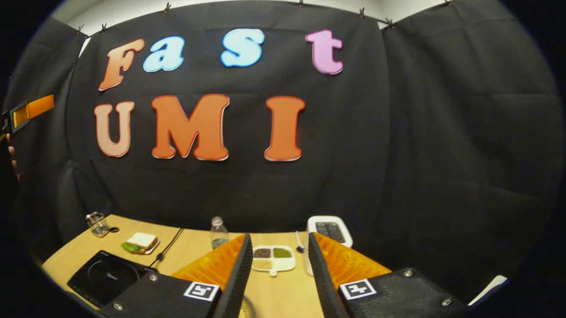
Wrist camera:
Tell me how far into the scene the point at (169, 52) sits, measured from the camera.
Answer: 0.596 metres
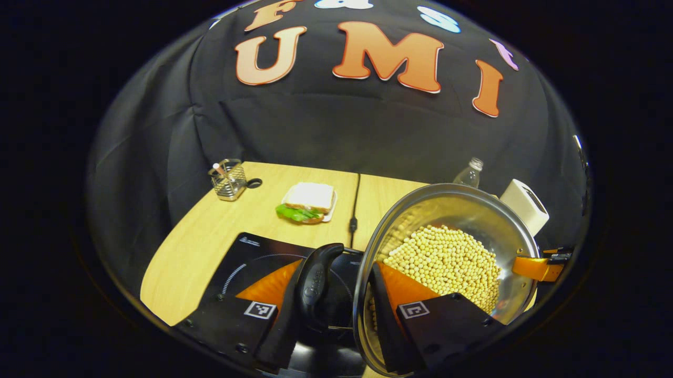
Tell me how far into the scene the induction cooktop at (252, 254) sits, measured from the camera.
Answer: 0.241 metres
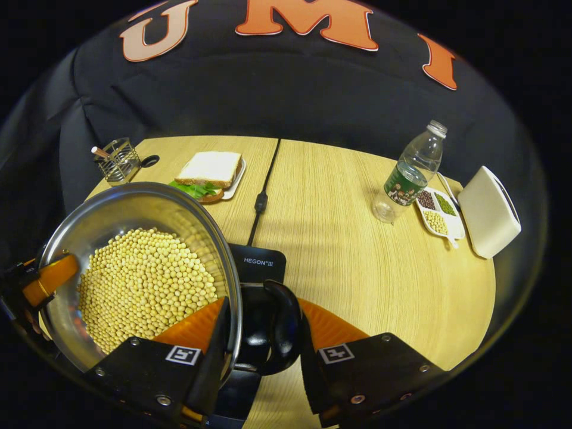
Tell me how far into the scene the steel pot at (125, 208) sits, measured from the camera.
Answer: 0.165 metres
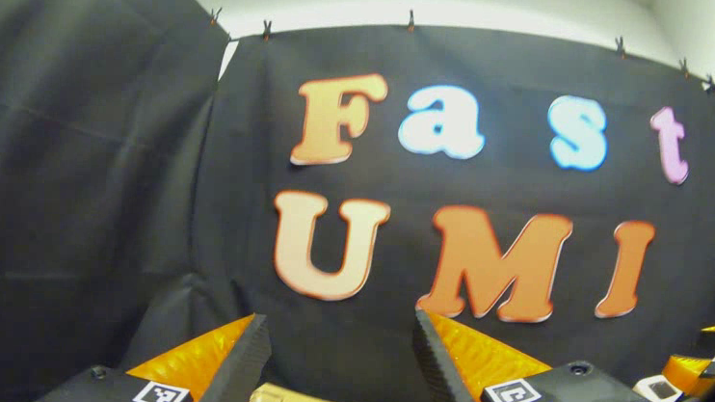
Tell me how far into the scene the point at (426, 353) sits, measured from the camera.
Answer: 0.126 metres
